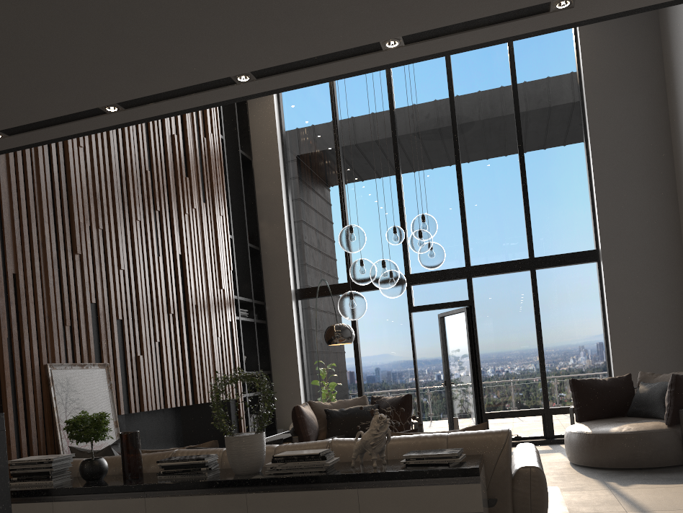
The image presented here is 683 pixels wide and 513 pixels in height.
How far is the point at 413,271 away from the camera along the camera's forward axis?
30.2 ft

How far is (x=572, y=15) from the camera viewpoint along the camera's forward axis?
2.98 meters

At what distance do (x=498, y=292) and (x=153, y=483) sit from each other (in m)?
6.56

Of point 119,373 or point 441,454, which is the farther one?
point 119,373

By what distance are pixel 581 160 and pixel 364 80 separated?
10.9 ft

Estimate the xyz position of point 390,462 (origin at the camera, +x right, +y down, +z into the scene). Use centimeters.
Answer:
(25, 105, 312)

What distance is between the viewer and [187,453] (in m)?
3.59

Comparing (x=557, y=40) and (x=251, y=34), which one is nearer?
(x=251, y=34)

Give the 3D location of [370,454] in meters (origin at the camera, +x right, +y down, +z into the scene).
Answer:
(0.14, 0.97, 3.01)

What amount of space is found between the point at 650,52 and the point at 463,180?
275 centimetres

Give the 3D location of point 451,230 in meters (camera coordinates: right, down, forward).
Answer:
(1.56, -0.35, 9.15)

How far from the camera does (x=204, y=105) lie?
138 inches

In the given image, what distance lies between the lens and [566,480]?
222 inches

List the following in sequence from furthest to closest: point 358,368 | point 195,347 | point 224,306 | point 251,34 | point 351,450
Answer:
point 358,368, point 224,306, point 195,347, point 351,450, point 251,34

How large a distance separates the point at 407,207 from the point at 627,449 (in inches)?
185

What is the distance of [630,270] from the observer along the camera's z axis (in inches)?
322

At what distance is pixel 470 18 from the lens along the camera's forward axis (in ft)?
9.59

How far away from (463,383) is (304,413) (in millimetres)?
3168

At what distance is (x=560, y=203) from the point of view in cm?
881

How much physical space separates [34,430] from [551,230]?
6909mm

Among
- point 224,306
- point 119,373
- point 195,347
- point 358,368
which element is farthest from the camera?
point 358,368

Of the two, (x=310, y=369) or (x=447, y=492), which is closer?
(x=447, y=492)

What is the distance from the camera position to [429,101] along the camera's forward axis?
31.3 ft
